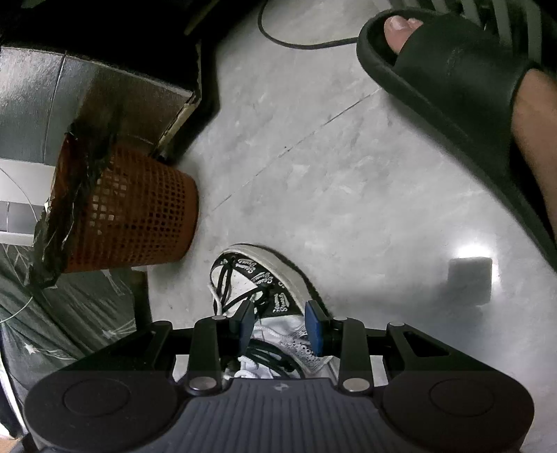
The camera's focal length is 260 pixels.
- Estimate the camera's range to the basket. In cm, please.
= 35.8
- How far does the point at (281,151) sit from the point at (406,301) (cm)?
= 23.6
